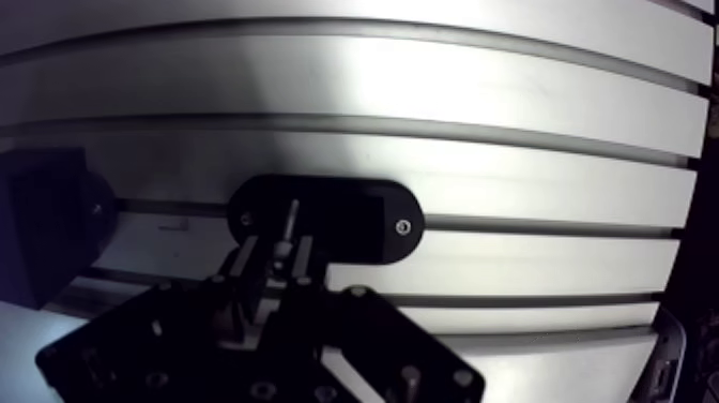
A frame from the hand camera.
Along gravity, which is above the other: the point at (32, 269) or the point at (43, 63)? the point at (32, 269)
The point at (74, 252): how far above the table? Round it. 3cm
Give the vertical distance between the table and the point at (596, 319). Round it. 0cm
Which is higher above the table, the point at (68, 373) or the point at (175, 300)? the point at (68, 373)
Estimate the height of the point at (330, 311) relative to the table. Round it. 10cm
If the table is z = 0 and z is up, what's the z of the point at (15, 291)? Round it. 7cm
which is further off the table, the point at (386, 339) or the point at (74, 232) the point at (386, 339)
